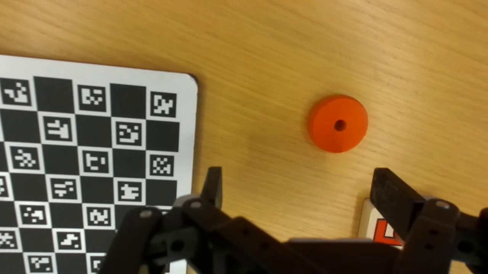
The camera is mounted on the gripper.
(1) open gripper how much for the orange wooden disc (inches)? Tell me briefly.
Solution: It's about 1.5 in across.
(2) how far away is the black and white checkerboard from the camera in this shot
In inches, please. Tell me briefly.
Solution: It's about 6.7 in away.
